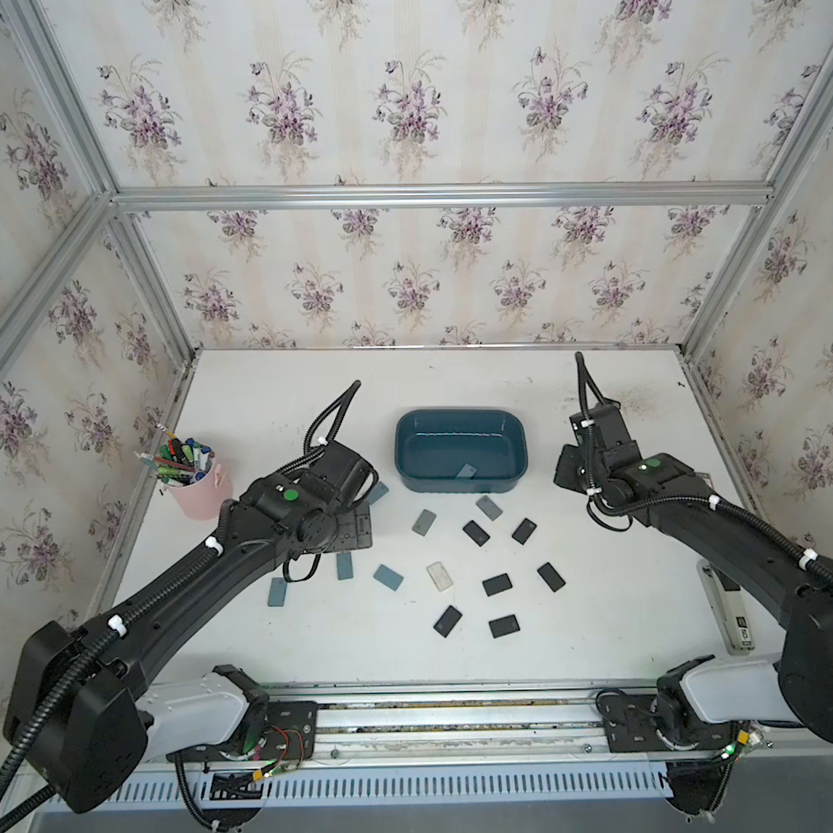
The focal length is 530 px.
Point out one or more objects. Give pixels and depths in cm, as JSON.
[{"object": "grey eraser", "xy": [278, 587], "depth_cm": 86.6}, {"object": "white eraser", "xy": [436, 571], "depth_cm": 88.5}, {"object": "grey eraser", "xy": [424, 520], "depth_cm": 94.8}, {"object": "grey-blue eraser", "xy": [389, 578], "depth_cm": 88.1}, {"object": "teal plastic storage box", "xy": [431, 446], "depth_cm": 103.4}, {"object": "aluminium base rail", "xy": [519, 745], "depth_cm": 73.1}]
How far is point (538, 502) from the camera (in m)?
0.973
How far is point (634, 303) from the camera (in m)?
1.181
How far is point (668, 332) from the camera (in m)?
1.242
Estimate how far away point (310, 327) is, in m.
1.202
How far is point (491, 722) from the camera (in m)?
0.754
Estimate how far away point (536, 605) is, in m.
0.855
